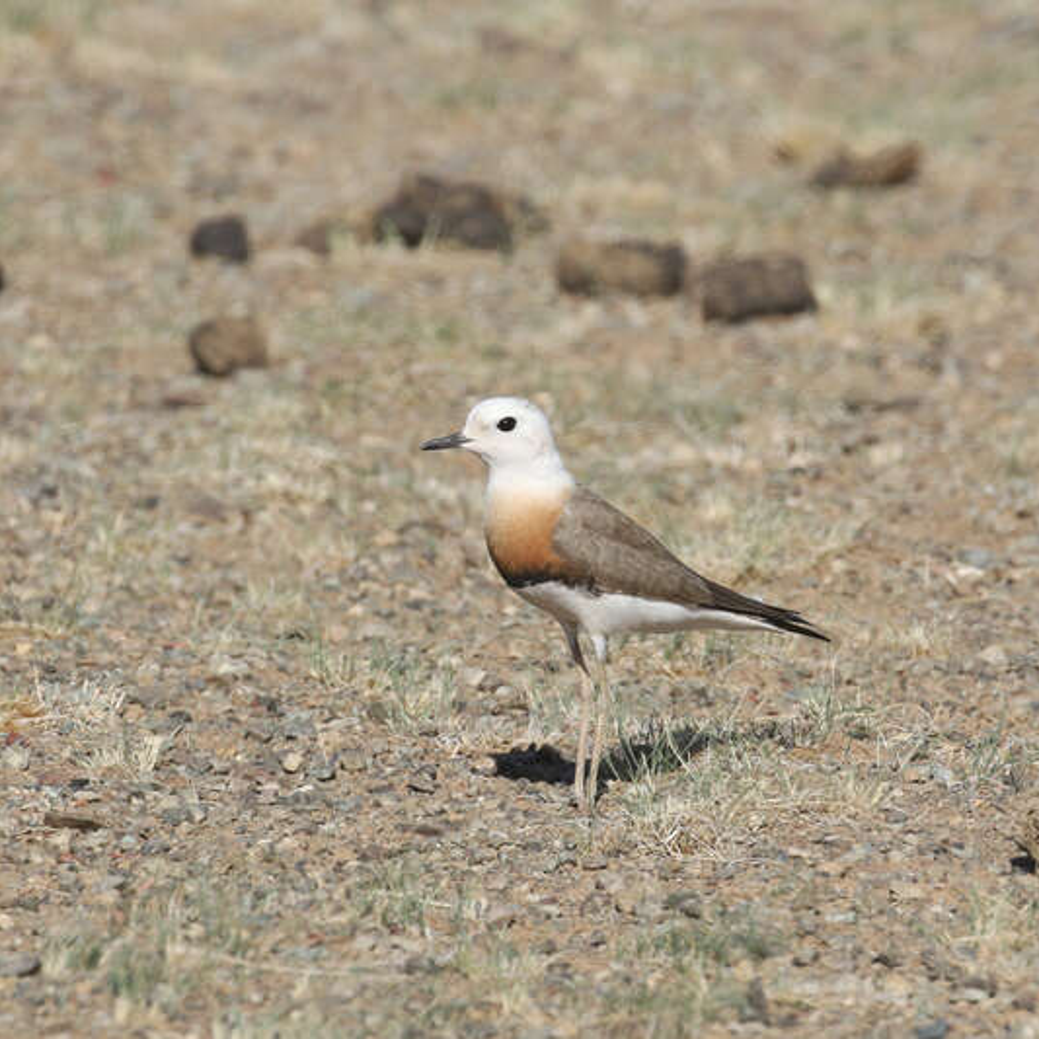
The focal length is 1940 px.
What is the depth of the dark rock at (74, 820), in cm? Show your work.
Endpoints: (43, 818), (104, 825)
Physical size: about 22.4 cm
Size in pixels = sqrt((104 - 43)^2 + (825 - 818)^2) = 61 px
Depth = focal length * physical size / size in pixels = 1940 * 22.4 / 61 = 712.4 cm
